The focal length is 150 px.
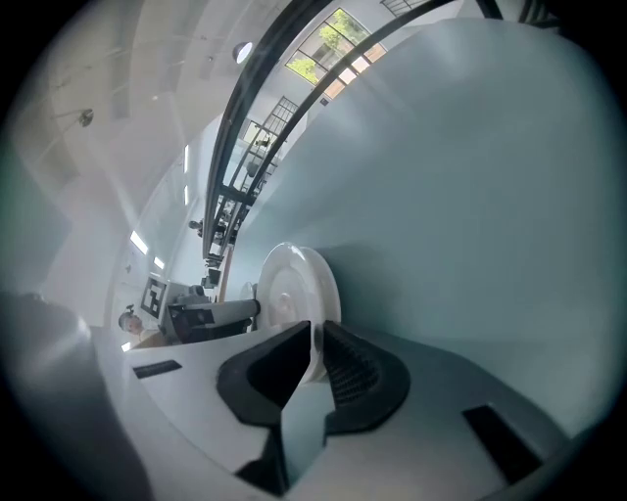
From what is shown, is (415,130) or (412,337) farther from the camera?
(415,130)

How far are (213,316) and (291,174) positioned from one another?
320mm

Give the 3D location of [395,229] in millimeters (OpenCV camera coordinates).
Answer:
(58, -15, 101)

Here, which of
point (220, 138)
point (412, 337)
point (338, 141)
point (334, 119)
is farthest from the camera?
point (220, 138)

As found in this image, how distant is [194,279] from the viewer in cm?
503.8

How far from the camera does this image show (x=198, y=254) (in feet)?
17.594

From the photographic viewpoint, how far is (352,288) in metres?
0.118

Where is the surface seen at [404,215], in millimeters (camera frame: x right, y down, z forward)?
(64, -24, 98)

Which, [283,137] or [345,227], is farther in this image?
[283,137]

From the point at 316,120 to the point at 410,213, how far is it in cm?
38.5

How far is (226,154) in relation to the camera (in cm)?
54.6

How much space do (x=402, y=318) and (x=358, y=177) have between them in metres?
0.137

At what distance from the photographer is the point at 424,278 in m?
0.078

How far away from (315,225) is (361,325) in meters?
0.125

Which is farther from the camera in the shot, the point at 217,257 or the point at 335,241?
the point at 217,257

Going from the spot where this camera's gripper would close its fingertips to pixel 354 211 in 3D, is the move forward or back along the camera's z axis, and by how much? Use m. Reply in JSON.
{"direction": "forward", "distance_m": 0.033}

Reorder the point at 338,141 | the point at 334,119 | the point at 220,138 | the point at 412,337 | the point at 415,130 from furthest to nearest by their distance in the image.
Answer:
the point at 220,138 > the point at 334,119 > the point at 338,141 > the point at 415,130 > the point at 412,337

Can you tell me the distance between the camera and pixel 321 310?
0.107 metres

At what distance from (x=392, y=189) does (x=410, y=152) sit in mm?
39

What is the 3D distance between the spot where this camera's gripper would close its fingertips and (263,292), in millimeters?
103

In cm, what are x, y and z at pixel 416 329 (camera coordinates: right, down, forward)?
(6.0, 4.8, 7.2)

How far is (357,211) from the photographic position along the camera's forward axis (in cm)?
13.6

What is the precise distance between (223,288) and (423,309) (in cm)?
133.9

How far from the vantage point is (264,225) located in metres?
0.378

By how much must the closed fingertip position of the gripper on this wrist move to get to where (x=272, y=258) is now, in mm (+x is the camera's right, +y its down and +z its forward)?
(-43, -42, 61)

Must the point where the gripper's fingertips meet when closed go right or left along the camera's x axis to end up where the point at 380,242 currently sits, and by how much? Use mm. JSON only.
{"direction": "right", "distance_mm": 57}

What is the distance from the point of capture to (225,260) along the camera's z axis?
122.9cm
